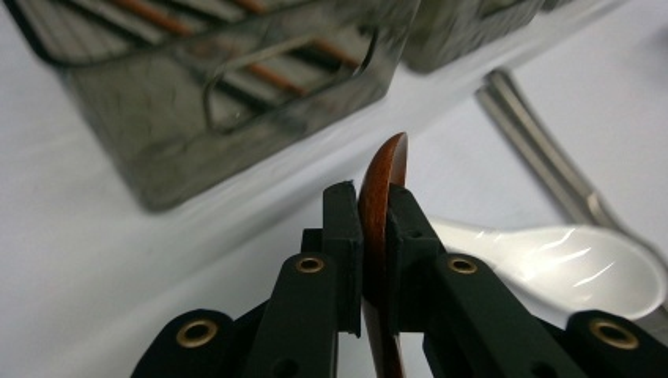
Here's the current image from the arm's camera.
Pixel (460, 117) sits 8 inches from the camera.
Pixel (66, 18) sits 8 inches from the camera.
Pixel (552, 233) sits 6 inches from the camera.
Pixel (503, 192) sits 7 inches from the camera.
